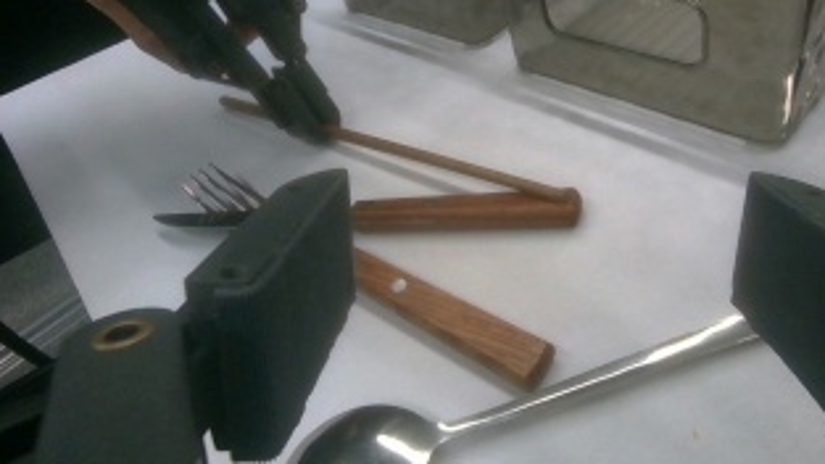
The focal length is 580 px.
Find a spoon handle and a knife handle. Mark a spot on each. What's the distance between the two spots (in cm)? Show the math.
Spoon handle: at (728, 333), depth: about 18.3 cm
Knife handle: at (510, 351), depth: about 18.3 cm
Offset in the image plane: about 7.0 cm
Depth offset = 18.3 - 18.3 = 0.0 cm
Distance = sqrt(offset in the image plane^2 + depth offset^2) = sqrt(7.0^2 + 0.0^2) = 7.0 cm
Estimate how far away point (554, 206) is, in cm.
22.5
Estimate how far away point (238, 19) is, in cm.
28.4
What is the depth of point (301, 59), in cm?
30.2
